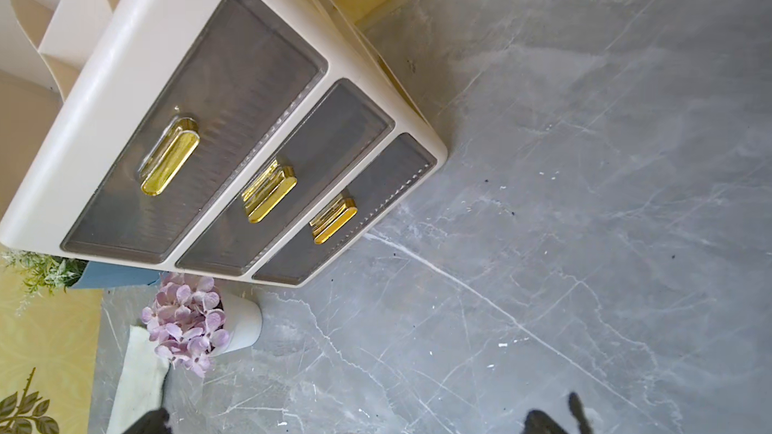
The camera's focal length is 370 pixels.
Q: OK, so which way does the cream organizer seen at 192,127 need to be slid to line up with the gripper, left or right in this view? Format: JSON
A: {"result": "right"}
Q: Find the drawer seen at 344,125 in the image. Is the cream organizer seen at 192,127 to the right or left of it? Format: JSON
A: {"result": "left"}
